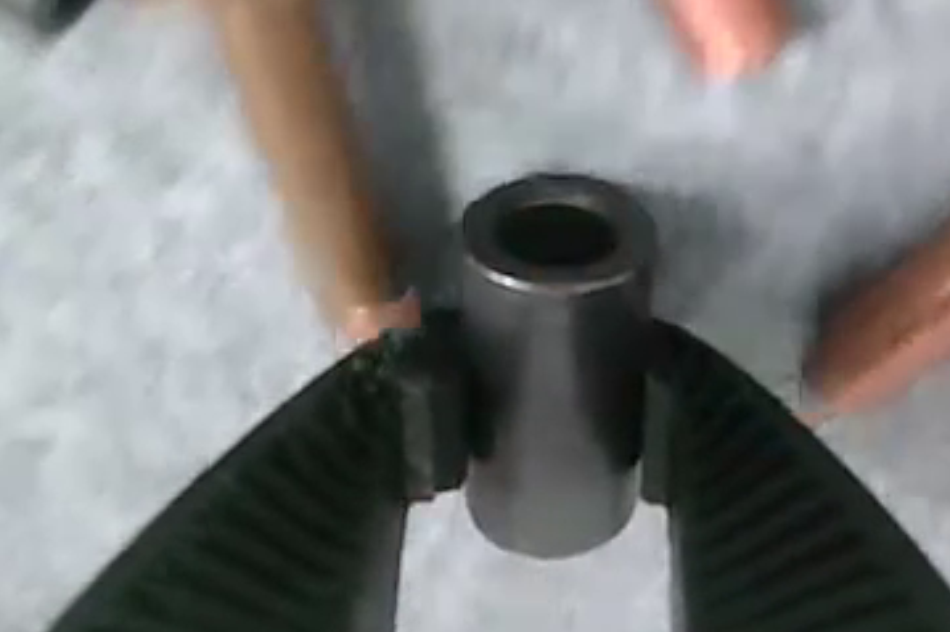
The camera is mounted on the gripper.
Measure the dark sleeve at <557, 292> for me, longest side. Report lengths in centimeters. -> 4.0 cm end to end.
